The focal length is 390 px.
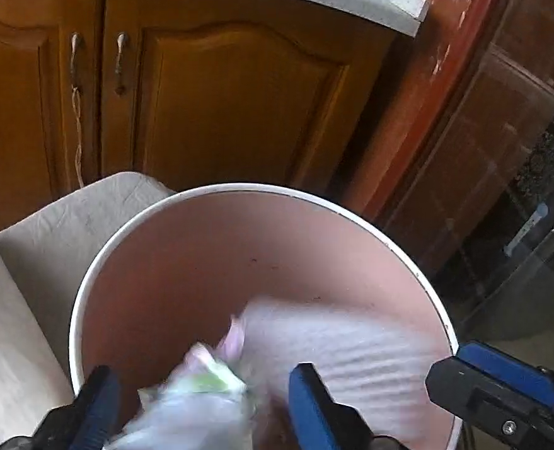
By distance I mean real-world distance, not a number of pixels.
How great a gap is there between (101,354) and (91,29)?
509 mm

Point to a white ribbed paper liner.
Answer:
(344,357)

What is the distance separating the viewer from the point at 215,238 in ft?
0.808

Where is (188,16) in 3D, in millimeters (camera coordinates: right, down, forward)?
(-114, -310, 504)

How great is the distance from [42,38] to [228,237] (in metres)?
0.482

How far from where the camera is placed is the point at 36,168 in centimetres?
63.3

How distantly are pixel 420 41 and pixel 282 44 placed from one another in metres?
0.258

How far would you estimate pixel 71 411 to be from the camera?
77mm

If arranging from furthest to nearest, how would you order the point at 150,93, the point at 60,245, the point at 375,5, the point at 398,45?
the point at 398,45 > the point at 150,93 > the point at 375,5 > the point at 60,245

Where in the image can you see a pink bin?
(415, 278)

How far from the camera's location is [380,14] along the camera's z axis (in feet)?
1.692

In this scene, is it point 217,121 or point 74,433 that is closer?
point 74,433

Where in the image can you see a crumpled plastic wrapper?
[199, 433]

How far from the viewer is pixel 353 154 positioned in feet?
2.577

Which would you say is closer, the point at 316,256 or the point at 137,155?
the point at 316,256

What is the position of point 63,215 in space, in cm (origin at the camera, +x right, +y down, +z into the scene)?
(-28.5, -1.8, 46.9)

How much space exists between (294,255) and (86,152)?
0.526 meters

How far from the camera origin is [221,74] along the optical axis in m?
0.587

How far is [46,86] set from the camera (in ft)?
1.720

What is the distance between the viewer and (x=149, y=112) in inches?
24.09
